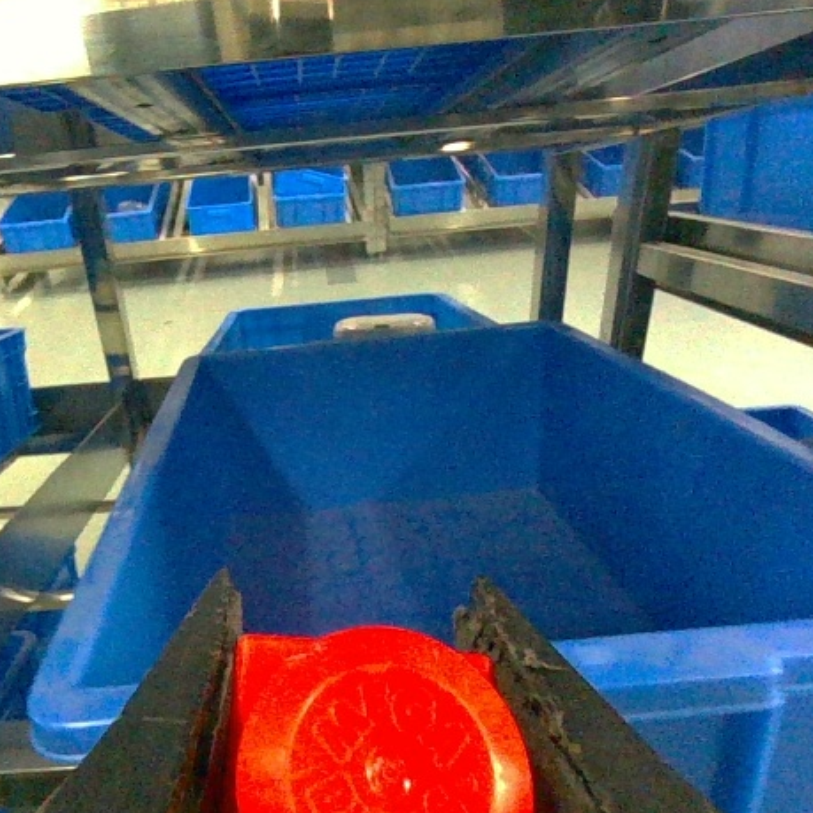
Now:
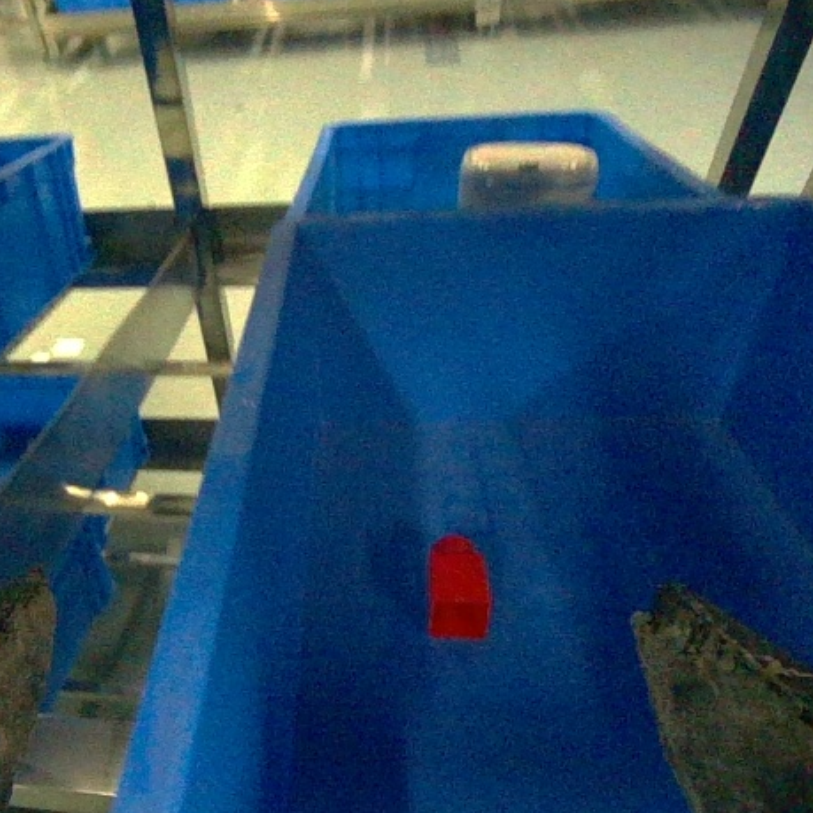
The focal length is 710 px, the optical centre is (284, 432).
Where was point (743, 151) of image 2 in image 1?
[546, 314]
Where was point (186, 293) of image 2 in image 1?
[121, 451]
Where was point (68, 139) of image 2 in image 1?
[21, 330]
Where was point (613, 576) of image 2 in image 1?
[454, 590]
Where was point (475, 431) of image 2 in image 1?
[352, 510]
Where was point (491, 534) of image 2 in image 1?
[362, 573]
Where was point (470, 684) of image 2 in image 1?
hidden
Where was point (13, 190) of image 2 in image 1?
out of view
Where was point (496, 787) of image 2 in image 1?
hidden
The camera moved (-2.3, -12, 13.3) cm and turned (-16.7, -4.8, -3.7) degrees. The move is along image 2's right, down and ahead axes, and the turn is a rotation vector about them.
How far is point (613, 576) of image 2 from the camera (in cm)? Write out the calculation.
Same point in image 1: (454, 590)
Lens distortion: small
Corrected for the turn = (454, 590) rotated by (16.7, 4.8, 3.7) degrees = (510, 394)
Shift in y = 394 - 576 = -182 px
Pixels from centre = 394 - 432 = -38 px
Depth = (focal length · move down - pixels from centre · move ahead) / shift = (710 · (-12) - (-38) · 13.3) / (-182) = (-8520 - (-505.4)) / (-182) = -8014.6 / (-182) = 44.0 cm
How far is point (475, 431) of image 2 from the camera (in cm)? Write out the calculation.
Same point in image 1: (352, 510)
Lens distortion: small
Corrected for the turn = (352, 510) rotated by (16.7, 4.8, 3.7) degrees = (416, 307)
Shift in y = 307 - 431 = -124 px
Pixels from centre = 307 - 432 = -125 px
Depth = (focal length · move down - pixels from centre · move ahead) / shift = (710 · (-12) - (-125) · 13.3) / (-124) = (-8520 - (-1662.5)) / (-124) = -6857.5 / (-124) = 55.3 cm
